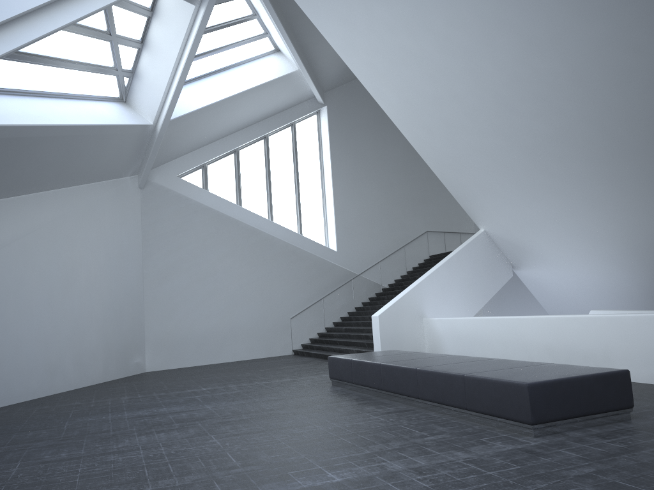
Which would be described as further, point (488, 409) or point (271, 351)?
point (271, 351)

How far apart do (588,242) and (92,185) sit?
1293cm

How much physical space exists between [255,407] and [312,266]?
12133 mm

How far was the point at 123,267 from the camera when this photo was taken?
53.0 ft

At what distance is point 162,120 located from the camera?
51.3 feet

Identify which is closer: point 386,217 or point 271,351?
point 271,351

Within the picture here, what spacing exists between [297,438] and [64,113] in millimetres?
9622

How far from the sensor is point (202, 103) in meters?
17.2

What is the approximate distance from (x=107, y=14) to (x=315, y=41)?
7953 millimetres

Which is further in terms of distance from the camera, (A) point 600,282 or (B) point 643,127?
(A) point 600,282

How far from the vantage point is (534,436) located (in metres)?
5.97

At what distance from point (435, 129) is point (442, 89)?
6.35ft

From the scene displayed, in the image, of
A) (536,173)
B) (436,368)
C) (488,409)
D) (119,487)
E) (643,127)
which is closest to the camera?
(119,487)

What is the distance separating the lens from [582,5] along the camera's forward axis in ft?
26.5

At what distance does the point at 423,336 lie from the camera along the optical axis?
595 inches

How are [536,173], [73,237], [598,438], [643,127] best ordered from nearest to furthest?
1. [598,438]
2. [643,127]
3. [536,173]
4. [73,237]

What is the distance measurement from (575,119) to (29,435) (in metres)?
10.4

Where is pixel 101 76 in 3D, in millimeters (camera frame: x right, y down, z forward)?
(-5631, -4225, 14167)

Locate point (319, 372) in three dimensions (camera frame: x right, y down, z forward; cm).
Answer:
(-19, 306, 1355)

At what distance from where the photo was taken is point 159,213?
17.8 m

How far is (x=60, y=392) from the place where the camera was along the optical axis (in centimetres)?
1299

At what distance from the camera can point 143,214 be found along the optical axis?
57.3ft

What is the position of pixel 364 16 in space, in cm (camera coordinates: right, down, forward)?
(80, -488, 1210)
